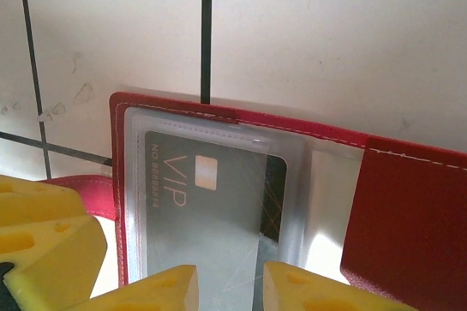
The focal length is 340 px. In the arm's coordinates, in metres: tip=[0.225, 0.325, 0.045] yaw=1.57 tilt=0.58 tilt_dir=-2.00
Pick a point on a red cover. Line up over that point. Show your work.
Red cover: at (422, 232)
Going straight down, the gripper lands at: (263, 247)
Error right in the picture ~ 0.044 m
Error up in the picture ~ 0.014 m
Picture right, in the arm's axes = (cos(yaw), sin(yaw)) = (cos(1.57), sin(1.57)) = (0.001, 1.000)
Picture up, in the arm's axes = (-sin(yaw), cos(yaw)) = (-1.000, 0.001)
Move = error right * picture right + error up * picture up = 0.044 * (0.001, 1.000) + 0.014 * (-1.000, 0.001) = (-0.014, 0.044) m
Goal = tip + move = (0.225, 0.325) + (-0.014, 0.044) = (0.211, 0.369) m
Distance to move = sqrt((-0.014)**2 + 0.044**2) = 0.046 m
Lined up to begin with (within 0.02 m)? 0.046 >= 0.02, so no
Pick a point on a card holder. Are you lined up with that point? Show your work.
Card holder: at (403, 200)
Going straight down, the gripper lands at: (263, 247)
Error right in the picture ~ 0.039 m
Error up in the picture ~ 0.022 m
Picture right, in the arm's axes = (cos(yaw), sin(yaw)) = (cos(1.57), sin(1.57)) = (0.001, 1.000)
Picture up, in the arm's axes = (-sin(yaw), cos(yaw)) = (-1.000, 0.001)
Move = error right * picture right + error up * picture up = 0.039 * (0.001, 1.000) + 0.022 * (-1.000, 0.001) = (-0.022, 0.039) m
Goal = tip + move = (0.225, 0.325) + (-0.022, 0.039) = (0.203, 0.364) m
Distance to move = sqrt((-0.022)**2 + 0.039**2) = 0.045 m
Lined up (within 0.02 m)? 0.045 >= 0.02, so no
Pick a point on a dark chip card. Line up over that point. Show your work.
Dark chip card: at (216, 195)
Going straight down, the gripper lands at: (263, 247)
Error right in the picture ~ -0.017 m
Error up in the picture ~ 0.016 m
Picture right, in the arm's axes = (cos(yaw), sin(yaw)) = (cos(1.57), sin(1.57)) = (0.001, 1.000)
Picture up, in the arm's axes = (-sin(yaw), cos(yaw)) = (-1.000, 0.001)
Move = error right * picture right + error up * picture up = -0.017 * (0.001, 1.000) + 0.016 * (-1.000, 0.001) = (-0.016, -0.017) m
Goal = tip + move = (0.225, 0.325) + (-0.016, -0.017) = (0.209, 0.308) m
Distance to move = sqrt((-0.016)**2 + (-0.017)**2) = 0.023 m
Lined up to begin with (within 0.02 m)? 0.023 >= 0.02, so no
